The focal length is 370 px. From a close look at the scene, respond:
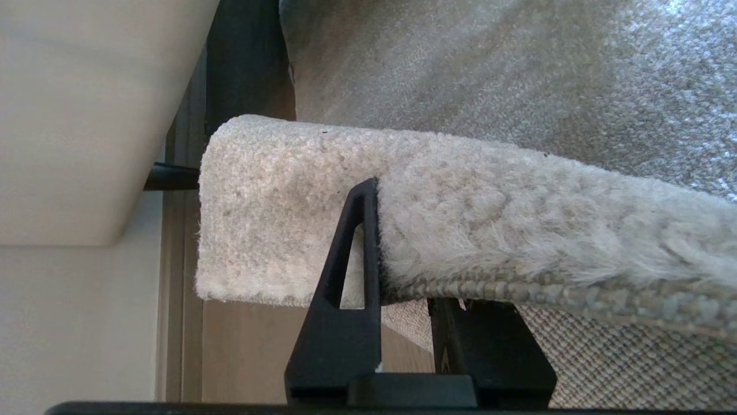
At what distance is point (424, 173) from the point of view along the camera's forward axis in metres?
0.122

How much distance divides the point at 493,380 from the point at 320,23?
18.76 inches

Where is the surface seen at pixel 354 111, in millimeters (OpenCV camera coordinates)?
(-17, -100, 374)

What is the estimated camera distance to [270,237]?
0.156 m

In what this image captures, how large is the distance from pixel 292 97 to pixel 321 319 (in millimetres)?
499

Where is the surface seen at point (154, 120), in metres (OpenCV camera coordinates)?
(-0.202, -0.083, 0.339)

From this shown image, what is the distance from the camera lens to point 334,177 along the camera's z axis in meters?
0.143

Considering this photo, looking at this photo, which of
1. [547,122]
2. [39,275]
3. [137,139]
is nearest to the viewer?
[547,122]

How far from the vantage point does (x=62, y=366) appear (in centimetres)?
60.0

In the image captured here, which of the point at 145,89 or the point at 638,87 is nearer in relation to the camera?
the point at 638,87

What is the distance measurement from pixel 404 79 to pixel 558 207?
0.252m

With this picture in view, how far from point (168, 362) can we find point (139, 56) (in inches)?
23.93

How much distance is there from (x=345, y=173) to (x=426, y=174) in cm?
3.4

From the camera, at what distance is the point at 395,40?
1.115 ft

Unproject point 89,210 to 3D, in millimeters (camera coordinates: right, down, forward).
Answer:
(-389, 1, 501)

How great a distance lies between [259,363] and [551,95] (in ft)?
1.643

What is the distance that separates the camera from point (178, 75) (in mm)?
299

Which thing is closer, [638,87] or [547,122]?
[638,87]

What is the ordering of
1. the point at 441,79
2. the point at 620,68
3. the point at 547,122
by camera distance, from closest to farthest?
1. the point at 620,68
2. the point at 547,122
3. the point at 441,79

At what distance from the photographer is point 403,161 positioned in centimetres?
13.0

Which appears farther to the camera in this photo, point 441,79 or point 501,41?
point 441,79

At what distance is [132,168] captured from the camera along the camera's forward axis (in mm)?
416

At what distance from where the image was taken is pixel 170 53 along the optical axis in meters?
0.269
